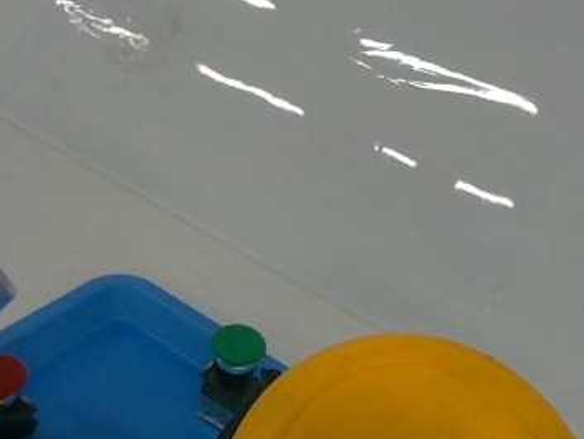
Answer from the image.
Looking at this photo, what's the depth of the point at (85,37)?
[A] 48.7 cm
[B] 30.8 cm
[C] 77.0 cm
[C] 77.0 cm
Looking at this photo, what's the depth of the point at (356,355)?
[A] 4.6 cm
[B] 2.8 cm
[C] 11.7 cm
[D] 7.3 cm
[D] 7.3 cm
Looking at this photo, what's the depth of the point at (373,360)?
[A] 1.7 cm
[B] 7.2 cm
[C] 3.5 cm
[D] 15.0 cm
[B] 7.2 cm
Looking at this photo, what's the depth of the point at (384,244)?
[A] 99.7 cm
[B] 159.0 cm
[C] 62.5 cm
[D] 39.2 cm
[C] 62.5 cm
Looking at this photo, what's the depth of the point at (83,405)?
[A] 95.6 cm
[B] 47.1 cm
[B] 47.1 cm
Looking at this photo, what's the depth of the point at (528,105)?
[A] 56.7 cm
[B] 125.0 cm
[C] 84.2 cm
[A] 56.7 cm
